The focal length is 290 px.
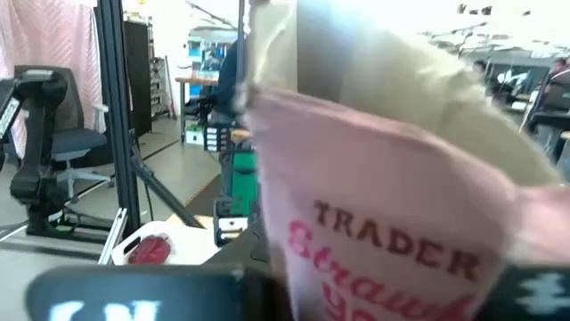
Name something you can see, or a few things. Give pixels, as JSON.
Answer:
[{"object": "pale liner", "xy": [393, 106]}]

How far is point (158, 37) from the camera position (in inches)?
172.34

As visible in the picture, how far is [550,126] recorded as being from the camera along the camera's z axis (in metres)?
3.12

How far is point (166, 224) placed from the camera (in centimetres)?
66.6

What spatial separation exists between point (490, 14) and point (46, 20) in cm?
529.7

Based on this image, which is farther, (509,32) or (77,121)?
(509,32)

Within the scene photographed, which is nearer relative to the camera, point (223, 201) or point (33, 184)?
point (223, 201)

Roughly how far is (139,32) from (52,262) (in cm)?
399.5

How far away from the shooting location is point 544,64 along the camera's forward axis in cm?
384.5

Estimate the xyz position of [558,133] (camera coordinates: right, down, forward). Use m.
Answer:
(2.943, -0.265, 3.067)

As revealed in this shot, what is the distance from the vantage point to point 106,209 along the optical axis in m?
2.58

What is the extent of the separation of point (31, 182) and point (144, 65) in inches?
152.59

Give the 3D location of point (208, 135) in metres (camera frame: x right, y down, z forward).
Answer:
(-0.558, -0.172, 2.150)

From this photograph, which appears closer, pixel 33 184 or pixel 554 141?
pixel 33 184

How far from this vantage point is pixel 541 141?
328.6 cm

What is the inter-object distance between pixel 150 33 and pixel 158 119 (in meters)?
1.37

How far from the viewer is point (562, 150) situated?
302.8cm

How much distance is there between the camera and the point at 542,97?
125.48 inches
